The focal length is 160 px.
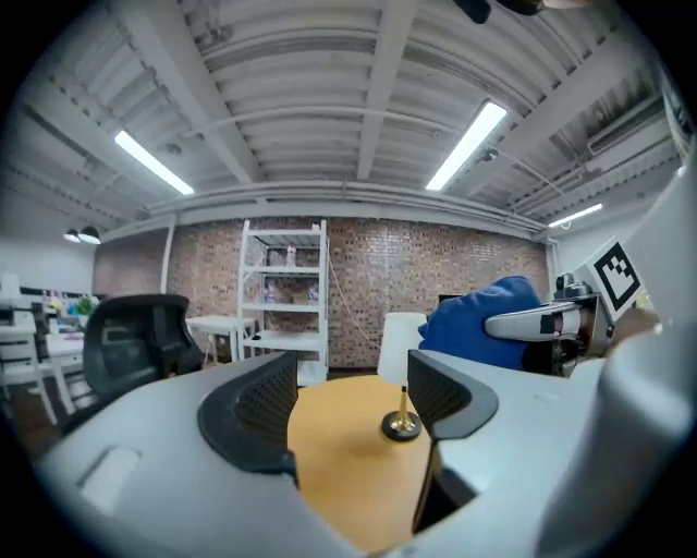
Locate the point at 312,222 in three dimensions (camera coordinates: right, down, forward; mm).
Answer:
(-592, -786, 2421)

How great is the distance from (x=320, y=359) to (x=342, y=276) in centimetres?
115.5

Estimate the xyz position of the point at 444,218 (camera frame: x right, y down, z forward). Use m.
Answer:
(1.616, -0.952, 2.512)

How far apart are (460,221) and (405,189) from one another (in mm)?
1322

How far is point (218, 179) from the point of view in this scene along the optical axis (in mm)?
2008

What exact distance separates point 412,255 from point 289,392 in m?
2.607

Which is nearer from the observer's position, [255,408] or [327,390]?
[255,408]

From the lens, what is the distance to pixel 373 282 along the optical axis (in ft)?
7.805

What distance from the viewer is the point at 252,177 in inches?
71.07

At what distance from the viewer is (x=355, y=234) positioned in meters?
2.445

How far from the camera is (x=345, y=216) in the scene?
94.69 inches

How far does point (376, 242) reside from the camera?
8.051 feet

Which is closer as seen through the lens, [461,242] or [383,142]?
[383,142]

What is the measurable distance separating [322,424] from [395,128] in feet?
7.849

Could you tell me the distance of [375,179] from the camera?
2.333 meters

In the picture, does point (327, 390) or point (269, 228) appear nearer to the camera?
point (327, 390)

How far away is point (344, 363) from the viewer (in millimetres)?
2203

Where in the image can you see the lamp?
(402, 424)
